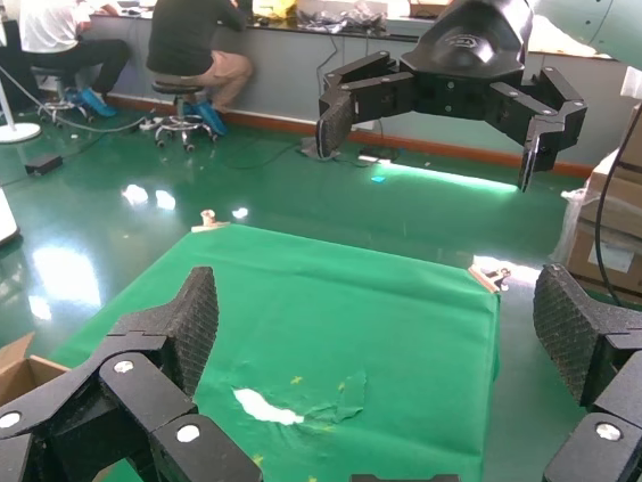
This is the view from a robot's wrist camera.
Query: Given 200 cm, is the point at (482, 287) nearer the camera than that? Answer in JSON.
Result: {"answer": true}
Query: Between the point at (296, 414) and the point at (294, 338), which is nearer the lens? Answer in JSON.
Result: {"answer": "point at (296, 414)"}
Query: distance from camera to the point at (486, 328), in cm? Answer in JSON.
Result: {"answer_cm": 74}
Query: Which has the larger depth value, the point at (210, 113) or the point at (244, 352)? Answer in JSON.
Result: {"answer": "point at (210, 113)"}
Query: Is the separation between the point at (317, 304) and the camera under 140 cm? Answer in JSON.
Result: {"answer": true}
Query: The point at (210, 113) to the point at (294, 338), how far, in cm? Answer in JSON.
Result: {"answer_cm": 295}
